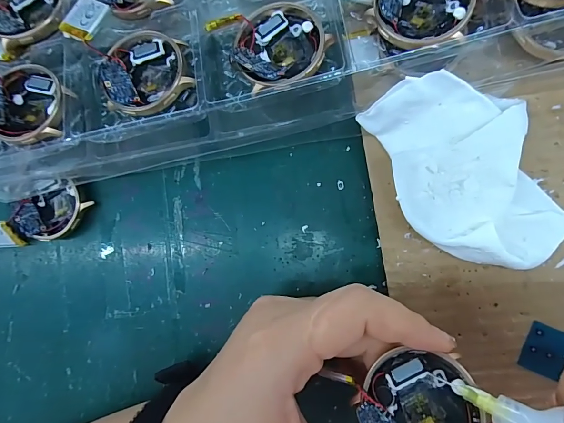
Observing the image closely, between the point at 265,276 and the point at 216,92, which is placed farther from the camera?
the point at 265,276

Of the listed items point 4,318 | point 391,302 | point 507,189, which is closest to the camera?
point 391,302

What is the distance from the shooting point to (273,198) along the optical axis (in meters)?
0.206

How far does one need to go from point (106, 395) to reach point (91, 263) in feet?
0.265

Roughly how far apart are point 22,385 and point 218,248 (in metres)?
0.154

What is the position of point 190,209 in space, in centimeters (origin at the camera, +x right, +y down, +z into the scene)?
(-5.5, -0.1, 21.5)

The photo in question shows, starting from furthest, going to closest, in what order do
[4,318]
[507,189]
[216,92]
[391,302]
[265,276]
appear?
1. [4,318]
2. [265,276]
3. [216,92]
4. [507,189]
5. [391,302]

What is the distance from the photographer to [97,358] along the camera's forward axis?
0.730 ft

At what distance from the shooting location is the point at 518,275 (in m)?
0.166

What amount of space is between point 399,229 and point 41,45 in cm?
22.6

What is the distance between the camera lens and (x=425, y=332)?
13.1 centimetres

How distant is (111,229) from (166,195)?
1.66 inches

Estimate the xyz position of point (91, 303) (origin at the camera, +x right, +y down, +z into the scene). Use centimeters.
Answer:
(-11.7, 5.7, 22.4)

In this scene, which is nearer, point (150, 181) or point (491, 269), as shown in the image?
point (491, 269)

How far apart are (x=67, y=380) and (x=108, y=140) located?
15.2 centimetres

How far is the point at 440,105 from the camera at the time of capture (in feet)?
0.533

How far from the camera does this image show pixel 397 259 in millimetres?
180

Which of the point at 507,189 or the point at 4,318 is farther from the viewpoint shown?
the point at 4,318

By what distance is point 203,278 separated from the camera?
212mm

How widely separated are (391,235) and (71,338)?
20.6cm

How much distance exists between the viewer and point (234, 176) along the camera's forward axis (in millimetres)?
212

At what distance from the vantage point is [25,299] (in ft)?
0.772

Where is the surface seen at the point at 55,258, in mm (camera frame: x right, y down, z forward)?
(-142, 30, 230)
